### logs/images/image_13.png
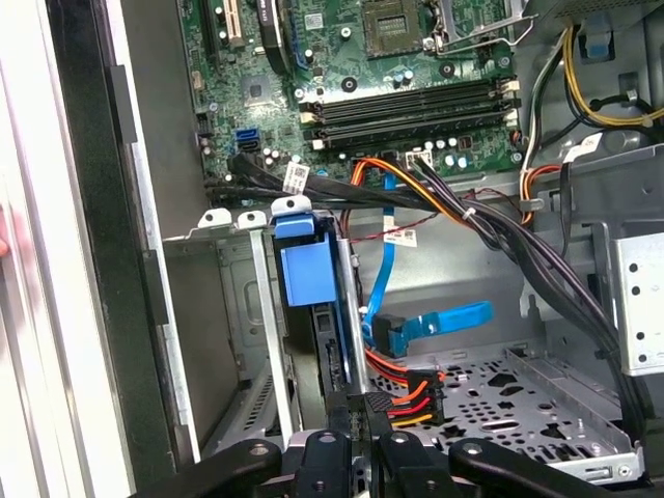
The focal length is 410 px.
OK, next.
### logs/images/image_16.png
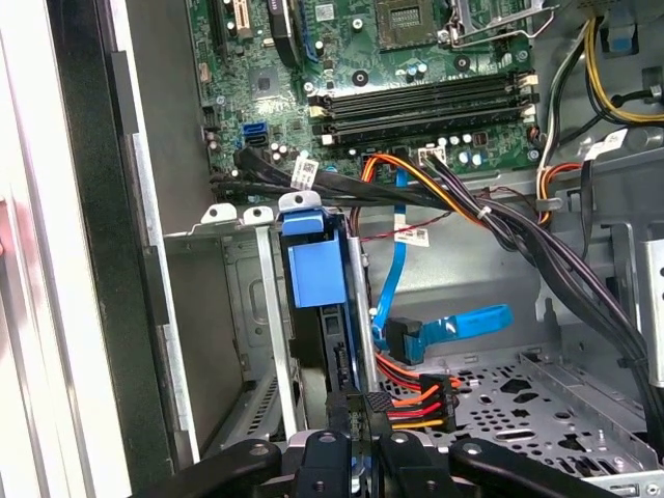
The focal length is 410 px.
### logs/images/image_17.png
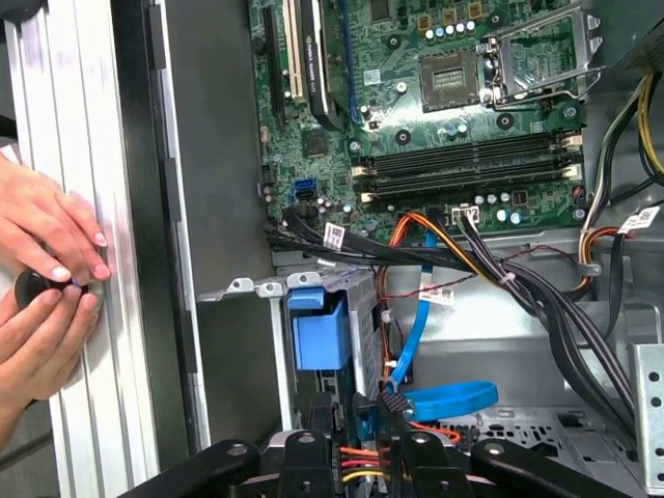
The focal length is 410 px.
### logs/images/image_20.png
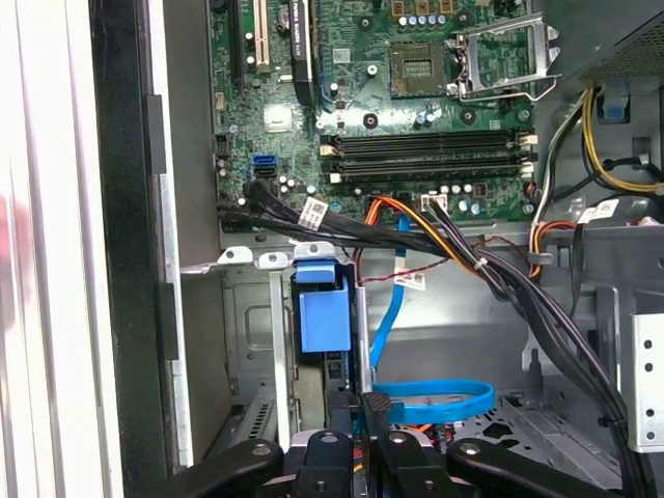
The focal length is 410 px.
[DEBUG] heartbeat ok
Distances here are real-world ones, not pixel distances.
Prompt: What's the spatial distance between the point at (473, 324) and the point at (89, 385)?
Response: 0.322 m

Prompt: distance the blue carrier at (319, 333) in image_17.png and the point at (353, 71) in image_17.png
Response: 0.225 m

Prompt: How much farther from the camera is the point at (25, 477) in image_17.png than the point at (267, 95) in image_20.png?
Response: 0.864 m

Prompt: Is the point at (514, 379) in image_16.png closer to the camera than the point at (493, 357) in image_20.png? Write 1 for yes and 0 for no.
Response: 1

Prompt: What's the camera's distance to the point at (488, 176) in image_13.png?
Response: 0.318 m

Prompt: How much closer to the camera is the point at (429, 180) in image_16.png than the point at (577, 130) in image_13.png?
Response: 0.062 m

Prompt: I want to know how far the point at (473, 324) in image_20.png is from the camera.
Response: 0.336 m

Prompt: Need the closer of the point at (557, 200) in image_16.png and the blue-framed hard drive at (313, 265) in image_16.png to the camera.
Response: The blue-framed hard drive at (313, 265) in image_16.png

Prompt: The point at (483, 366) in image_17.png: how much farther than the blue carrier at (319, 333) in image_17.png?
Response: 0.131 m

